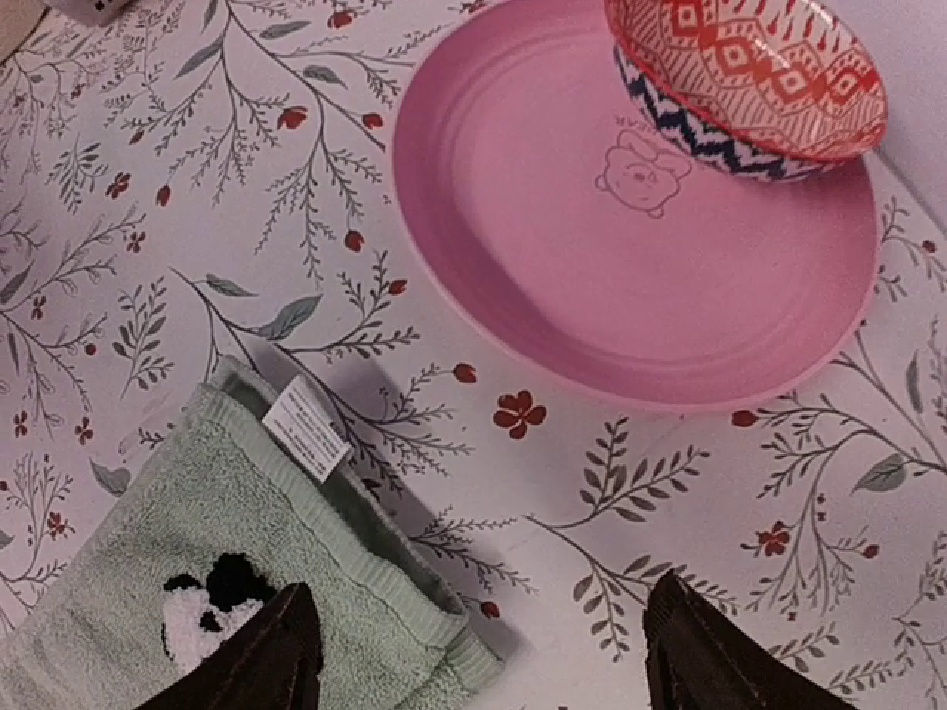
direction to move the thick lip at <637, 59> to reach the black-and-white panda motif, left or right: left
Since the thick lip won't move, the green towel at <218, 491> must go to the right in the image to meet it.
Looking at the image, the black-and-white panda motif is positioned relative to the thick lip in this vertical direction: down.
